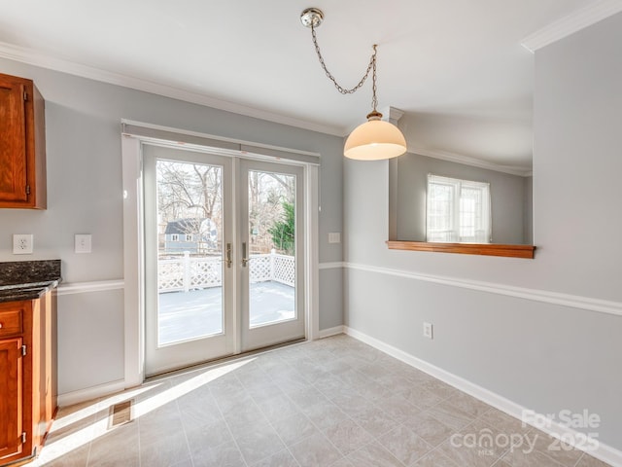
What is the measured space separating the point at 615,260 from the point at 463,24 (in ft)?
5.16

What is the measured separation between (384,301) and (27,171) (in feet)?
9.97

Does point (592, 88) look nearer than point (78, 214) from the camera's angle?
Yes

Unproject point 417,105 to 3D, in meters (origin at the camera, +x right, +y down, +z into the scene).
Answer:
(1.05, -1.26, 2.83)

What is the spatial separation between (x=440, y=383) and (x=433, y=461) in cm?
90

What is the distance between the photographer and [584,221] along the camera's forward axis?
1.66 m

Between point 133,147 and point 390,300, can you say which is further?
point 390,300

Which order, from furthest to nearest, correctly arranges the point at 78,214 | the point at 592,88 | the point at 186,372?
the point at 186,372
the point at 78,214
the point at 592,88

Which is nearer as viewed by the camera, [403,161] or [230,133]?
[230,133]

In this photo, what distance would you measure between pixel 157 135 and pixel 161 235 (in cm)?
84

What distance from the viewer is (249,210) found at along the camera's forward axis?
2.95m

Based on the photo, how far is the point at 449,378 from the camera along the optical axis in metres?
2.40

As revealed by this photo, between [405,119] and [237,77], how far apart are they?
181cm

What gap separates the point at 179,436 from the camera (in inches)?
70.5

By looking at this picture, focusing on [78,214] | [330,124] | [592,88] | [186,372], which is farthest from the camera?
[330,124]

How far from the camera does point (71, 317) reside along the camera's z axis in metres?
2.12

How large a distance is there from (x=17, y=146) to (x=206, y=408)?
2102 mm

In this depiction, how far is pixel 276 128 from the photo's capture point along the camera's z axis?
3.04 m

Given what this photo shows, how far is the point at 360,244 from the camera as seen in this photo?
3330mm

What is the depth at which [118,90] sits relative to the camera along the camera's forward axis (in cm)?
227

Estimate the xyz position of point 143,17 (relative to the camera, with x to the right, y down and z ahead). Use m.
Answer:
(-0.96, -1.24, 1.66)

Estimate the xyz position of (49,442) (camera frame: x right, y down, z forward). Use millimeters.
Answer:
(-1587, 1263, 1746)

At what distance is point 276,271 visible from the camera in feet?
10.3
